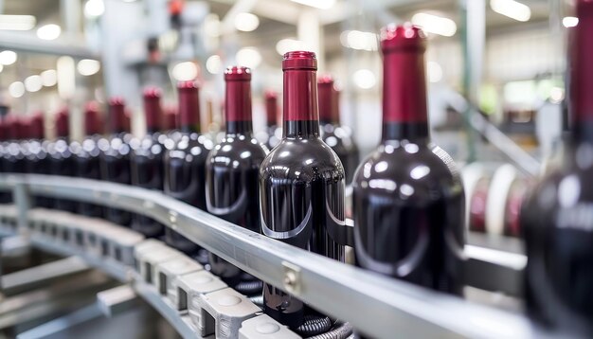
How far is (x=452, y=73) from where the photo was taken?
1064 centimetres

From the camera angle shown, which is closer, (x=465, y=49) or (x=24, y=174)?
(x=24, y=174)

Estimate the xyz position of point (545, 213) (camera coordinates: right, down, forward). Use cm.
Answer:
(16, 3, 29)

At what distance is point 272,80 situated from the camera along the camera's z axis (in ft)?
13.9

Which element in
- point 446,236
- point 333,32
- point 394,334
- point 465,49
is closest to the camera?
point 394,334

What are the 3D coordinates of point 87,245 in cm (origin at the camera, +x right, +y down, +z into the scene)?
(-52, 19, 114)

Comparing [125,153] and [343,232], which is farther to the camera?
[125,153]

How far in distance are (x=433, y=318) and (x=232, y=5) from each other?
255 inches

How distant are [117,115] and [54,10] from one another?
16.1 ft

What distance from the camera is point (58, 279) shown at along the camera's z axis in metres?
1.39

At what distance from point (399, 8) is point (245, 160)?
6.68 m

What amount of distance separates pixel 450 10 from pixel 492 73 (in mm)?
3004

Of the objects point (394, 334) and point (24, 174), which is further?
point (24, 174)

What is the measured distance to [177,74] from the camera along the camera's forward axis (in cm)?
214

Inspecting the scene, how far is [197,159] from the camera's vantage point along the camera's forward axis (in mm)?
775

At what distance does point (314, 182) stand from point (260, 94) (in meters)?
3.17

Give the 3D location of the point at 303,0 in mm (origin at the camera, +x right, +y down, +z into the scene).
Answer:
(89, -2126, 5738)

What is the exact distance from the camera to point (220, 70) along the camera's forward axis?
7.42 ft

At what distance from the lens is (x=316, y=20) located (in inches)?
272

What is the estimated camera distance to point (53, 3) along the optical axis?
502 centimetres

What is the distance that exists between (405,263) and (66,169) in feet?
4.02

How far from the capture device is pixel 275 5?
676cm

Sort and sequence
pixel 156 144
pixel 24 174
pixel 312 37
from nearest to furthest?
pixel 156 144 → pixel 24 174 → pixel 312 37
